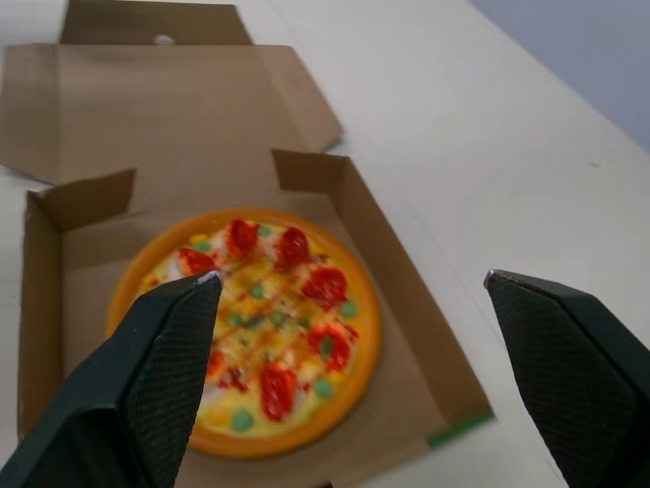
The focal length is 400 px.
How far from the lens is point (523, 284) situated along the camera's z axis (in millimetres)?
88

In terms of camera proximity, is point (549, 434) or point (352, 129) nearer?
point (549, 434)

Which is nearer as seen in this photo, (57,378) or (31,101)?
(57,378)

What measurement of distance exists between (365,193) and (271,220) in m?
0.076

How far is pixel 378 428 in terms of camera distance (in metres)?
0.247

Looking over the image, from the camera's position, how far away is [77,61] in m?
0.390

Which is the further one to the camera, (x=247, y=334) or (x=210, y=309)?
(x=247, y=334)

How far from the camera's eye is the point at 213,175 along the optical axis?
0.341 m

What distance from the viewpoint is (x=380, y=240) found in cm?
30.1

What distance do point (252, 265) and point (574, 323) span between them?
0.743ft

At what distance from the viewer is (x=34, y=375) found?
0.646 feet

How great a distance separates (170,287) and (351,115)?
0.392 m

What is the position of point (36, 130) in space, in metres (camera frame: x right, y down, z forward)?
(-0.241, -0.099, 0.327)

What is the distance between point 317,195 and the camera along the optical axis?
0.351m

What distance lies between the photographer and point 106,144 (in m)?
0.336

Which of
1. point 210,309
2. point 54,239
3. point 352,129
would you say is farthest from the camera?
point 352,129

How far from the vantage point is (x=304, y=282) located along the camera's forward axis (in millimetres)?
275

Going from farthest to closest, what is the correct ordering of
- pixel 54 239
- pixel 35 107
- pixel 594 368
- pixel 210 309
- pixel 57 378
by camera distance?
pixel 35 107 > pixel 54 239 > pixel 57 378 > pixel 210 309 > pixel 594 368

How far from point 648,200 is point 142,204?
54.8cm

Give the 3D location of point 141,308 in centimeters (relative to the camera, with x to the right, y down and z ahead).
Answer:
(-3.4, 1.1, 7.4)

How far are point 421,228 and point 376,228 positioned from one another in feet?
0.242

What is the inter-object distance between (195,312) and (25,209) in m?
0.224

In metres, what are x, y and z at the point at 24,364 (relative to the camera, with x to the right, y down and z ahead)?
(-0.147, 0.056, 0.192)
